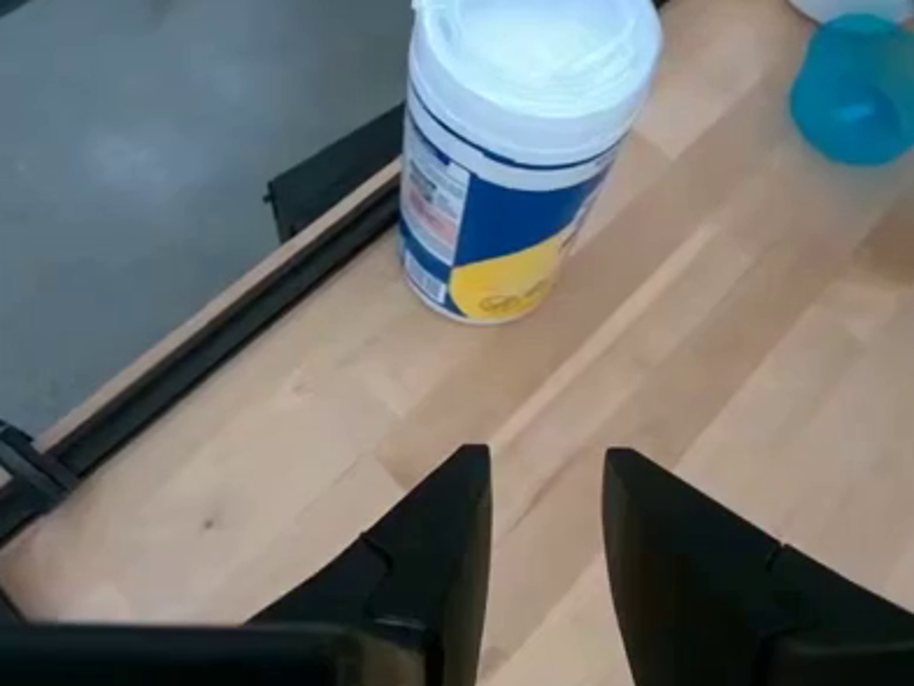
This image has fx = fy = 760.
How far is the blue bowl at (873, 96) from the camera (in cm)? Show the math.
True size ≈ 11.8 cm
Edges: (837, 161), (904, 28)
Size in pixels = sqrt((904 - 837)^2 + (161 - 28)^2) = 149 px
Distance = focal length * true size / size in pixels = 760 * 11.8 / 149 = 60.2 cm
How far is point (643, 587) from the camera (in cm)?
8.6
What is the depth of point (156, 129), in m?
1.520
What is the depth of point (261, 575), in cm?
41.7
